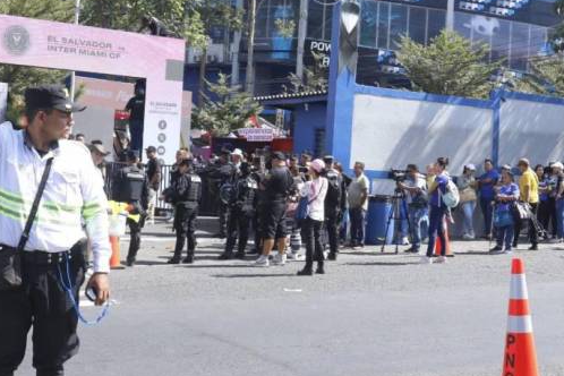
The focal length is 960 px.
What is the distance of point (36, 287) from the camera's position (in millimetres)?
4761

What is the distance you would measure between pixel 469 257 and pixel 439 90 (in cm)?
1915

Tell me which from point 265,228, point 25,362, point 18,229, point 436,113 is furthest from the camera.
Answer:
point 436,113

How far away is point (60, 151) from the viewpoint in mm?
4974

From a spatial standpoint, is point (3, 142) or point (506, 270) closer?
point (3, 142)

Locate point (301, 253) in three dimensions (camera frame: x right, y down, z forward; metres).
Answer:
(0.34, 1.11, 16.42)

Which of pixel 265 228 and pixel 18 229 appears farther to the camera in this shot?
pixel 265 228

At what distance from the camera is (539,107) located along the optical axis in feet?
73.9

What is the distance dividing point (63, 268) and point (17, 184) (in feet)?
1.59

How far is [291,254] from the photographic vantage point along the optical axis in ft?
51.8

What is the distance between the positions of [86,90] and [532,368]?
25732 mm

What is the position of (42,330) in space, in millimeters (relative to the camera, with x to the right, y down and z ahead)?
(-1192, 706, 4833)

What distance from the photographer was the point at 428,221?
1701 centimetres

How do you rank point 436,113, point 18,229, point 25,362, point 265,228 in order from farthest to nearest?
point 436,113 → point 265,228 → point 25,362 → point 18,229

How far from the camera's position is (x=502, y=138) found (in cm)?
2190

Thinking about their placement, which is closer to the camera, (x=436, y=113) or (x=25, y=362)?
(x=25, y=362)

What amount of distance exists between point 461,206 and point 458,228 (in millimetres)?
610

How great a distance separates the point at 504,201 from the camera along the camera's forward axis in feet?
56.0

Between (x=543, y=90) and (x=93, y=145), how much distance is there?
23.8 m

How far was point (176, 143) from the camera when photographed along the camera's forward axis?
2633cm

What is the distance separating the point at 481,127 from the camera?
70.8 ft

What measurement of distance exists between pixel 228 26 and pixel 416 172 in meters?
29.7

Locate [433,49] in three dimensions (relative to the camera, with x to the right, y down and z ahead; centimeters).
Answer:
(554, -508, 3476)
